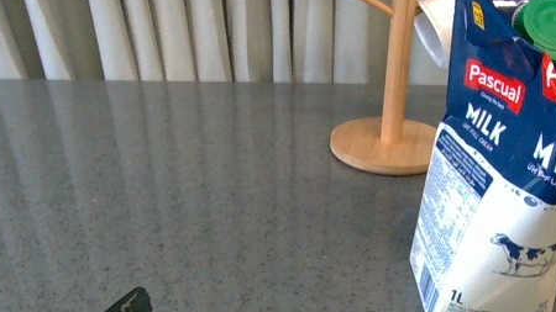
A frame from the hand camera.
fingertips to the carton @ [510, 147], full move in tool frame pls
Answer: 0.091 m to the right; 0.032 m down; 0.141 m forward.
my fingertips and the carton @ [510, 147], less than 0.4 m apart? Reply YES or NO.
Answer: YES.
